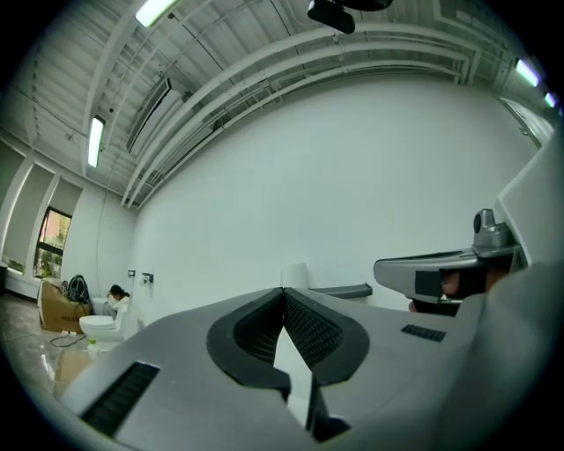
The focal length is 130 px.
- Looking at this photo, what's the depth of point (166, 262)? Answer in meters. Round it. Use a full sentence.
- Point (166, 262) has a depth from the camera of 1.04 meters.
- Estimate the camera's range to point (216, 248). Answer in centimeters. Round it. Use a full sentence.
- Looking through the camera, point (216, 248) is about 78 centimeters away.
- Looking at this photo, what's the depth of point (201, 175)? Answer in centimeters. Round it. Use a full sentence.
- Point (201, 175) lies at roughly 119 centimeters from the camera.
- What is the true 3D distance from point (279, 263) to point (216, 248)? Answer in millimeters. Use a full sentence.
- The vector from point (279, 263) to point (216, 248) has a length of 451 millimeters.
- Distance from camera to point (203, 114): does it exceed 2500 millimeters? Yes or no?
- No.
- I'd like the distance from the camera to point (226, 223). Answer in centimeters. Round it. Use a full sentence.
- In camera coordinates, point (226, 223) has a depth of 81 centimeters.
